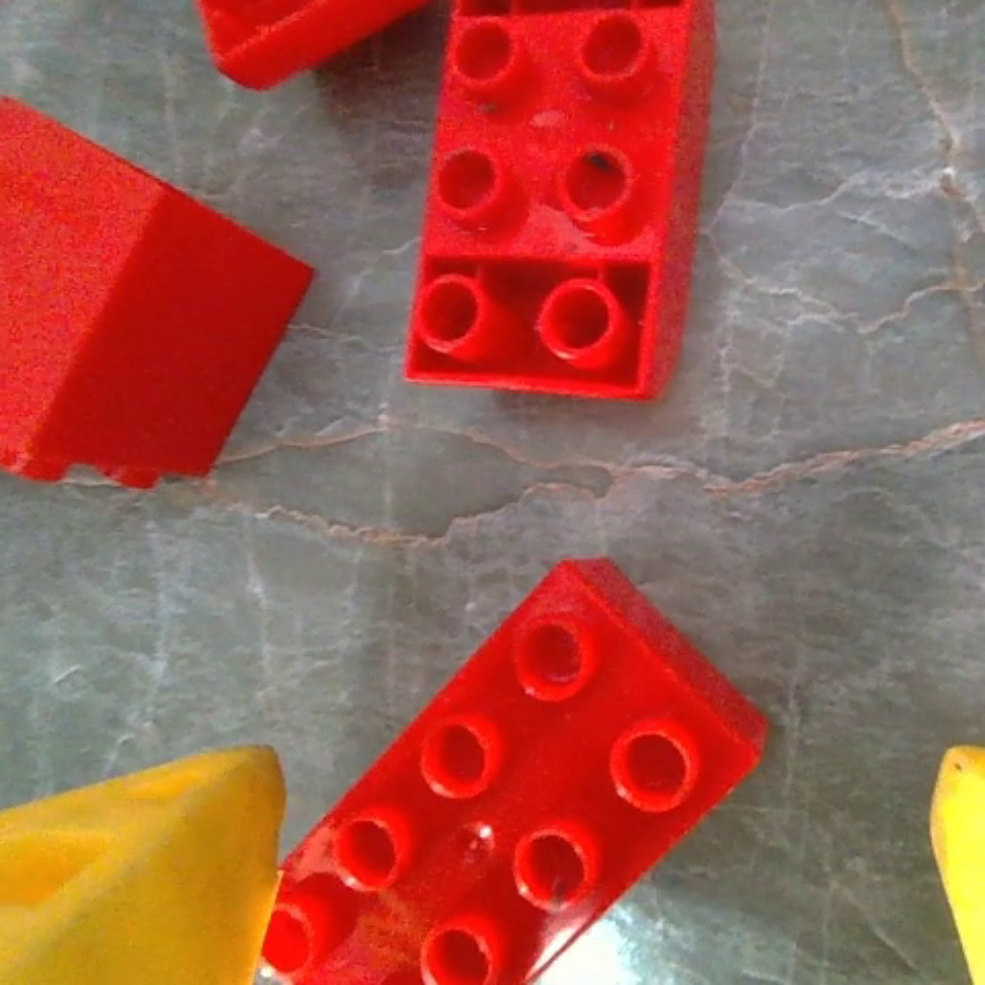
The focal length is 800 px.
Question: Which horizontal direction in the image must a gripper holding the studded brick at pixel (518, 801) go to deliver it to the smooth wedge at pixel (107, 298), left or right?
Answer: left

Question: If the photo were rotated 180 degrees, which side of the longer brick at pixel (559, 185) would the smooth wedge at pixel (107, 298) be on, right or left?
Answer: right

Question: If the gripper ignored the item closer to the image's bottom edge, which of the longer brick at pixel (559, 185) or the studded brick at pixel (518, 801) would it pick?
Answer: the longer brick

